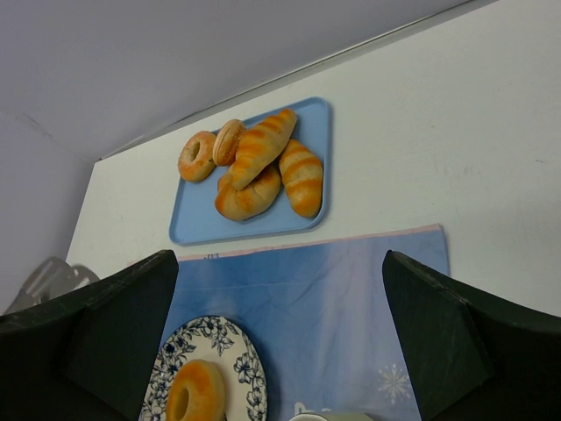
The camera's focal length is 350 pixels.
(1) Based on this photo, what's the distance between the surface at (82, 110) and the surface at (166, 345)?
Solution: approximately 56.8 centimeters
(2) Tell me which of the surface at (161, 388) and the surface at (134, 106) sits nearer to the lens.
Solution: the surface at (161, 388)
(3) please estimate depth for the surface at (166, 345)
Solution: approximately 50.2 centimeters
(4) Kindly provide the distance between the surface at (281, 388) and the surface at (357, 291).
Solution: approximately 14.4 centimeters
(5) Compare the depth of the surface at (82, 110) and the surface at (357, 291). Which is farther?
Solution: the surface at (82, 110)
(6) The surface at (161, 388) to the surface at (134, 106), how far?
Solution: approximately 56.2 centimeters
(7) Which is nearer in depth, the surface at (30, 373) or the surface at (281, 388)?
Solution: the surface at (30, 373)
